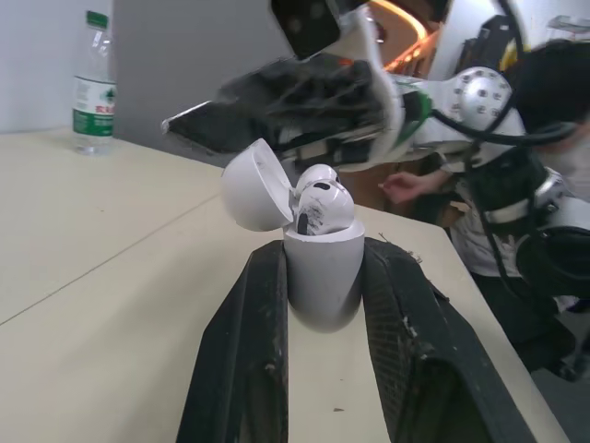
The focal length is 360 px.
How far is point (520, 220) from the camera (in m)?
0.289
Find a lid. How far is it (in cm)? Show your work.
Location: (253, 185)
Edges: (236, 158), (278, 228)
Apparent span = √((278 - 236)² + (228 - 158)²) = 82 px
True span ≈ 2.1 cm
Depth = focal length · true span / apparent span = 360 · 2.1 / 82 = 9.2 cm
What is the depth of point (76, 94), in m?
0.608
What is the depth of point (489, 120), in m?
0.260
